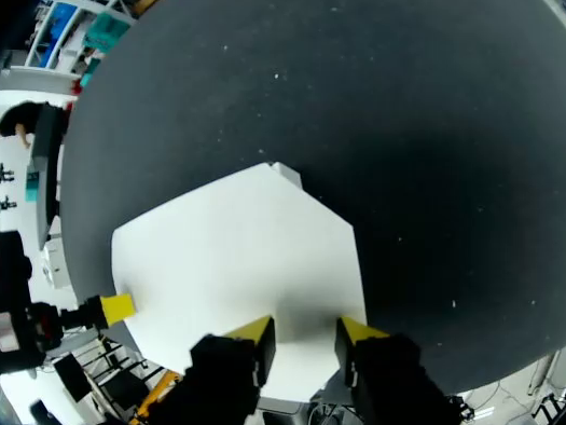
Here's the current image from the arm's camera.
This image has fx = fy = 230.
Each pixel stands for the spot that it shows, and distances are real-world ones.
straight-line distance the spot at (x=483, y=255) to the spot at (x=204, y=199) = 19.3 cm
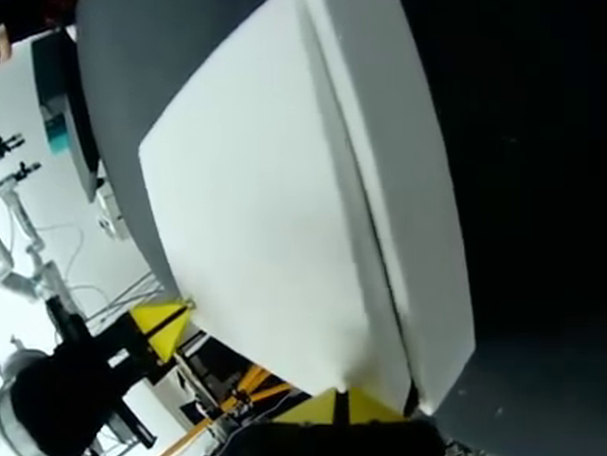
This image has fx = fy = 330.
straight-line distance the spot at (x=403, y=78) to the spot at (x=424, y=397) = 10.4 cm
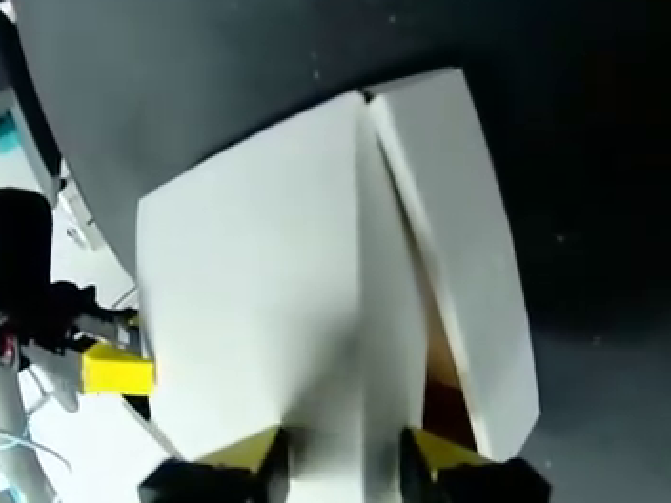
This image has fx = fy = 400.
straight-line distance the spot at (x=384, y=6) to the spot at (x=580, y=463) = 20.5 cm
